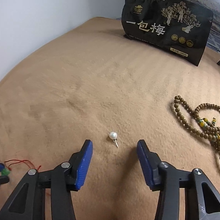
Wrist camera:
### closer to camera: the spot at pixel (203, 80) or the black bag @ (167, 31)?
spot at pixel (203, 80)

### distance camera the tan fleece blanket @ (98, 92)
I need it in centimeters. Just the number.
17.9

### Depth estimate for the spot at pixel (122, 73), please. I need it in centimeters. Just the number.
20.0

